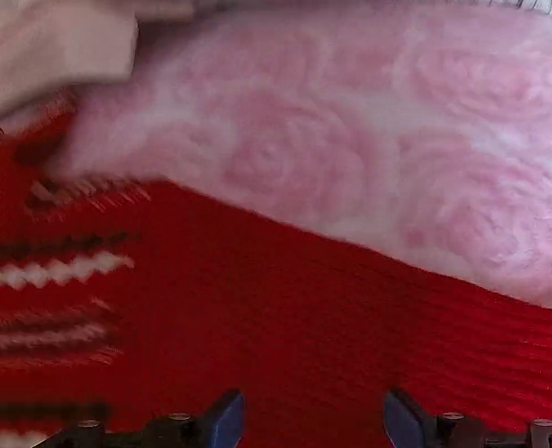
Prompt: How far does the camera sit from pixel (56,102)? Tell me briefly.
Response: That's 0.318 m.

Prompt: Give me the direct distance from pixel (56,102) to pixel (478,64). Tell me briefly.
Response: 0.339 m or so.

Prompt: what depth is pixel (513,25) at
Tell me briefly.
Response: Depth: 0.290 m.

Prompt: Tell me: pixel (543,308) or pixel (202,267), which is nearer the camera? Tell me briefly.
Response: pixel (543,308)

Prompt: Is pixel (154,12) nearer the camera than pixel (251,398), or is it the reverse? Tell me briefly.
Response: Pixel (251,398), by the look of it.

